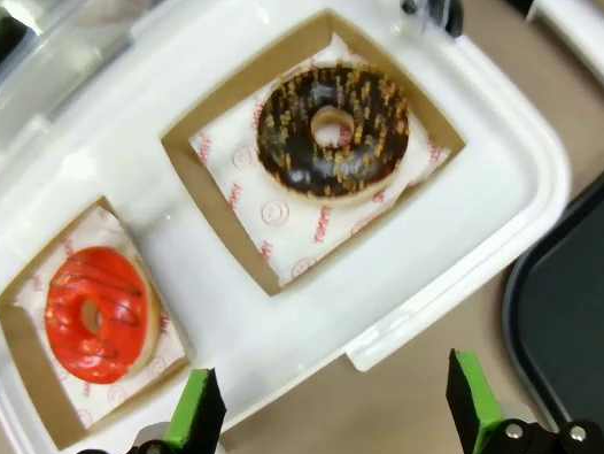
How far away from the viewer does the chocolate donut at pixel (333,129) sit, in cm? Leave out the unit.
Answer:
25.1
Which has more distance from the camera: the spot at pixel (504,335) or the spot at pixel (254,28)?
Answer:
spot at pixel (254,28)
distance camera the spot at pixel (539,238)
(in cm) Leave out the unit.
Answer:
21.6
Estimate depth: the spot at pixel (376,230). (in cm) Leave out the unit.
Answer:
25.3
